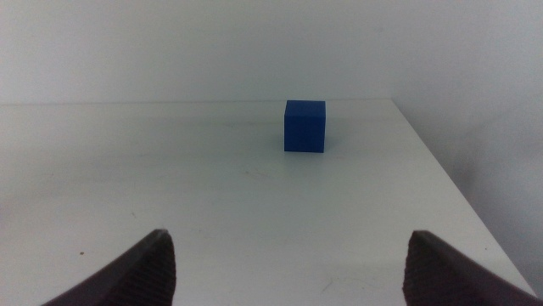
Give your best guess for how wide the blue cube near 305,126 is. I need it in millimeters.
It measures about 50 millimeters.
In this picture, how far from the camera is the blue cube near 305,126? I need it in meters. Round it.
About 0.47 meters.
